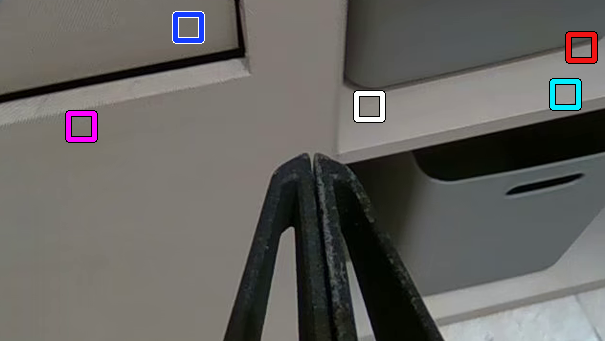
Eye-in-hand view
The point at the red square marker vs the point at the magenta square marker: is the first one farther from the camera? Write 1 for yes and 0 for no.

1

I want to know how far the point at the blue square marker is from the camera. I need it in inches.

12.9 inches

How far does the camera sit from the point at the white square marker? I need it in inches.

19.2 inches

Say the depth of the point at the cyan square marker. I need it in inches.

19.6 inches

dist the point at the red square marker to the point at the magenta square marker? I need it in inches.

15.7 inches

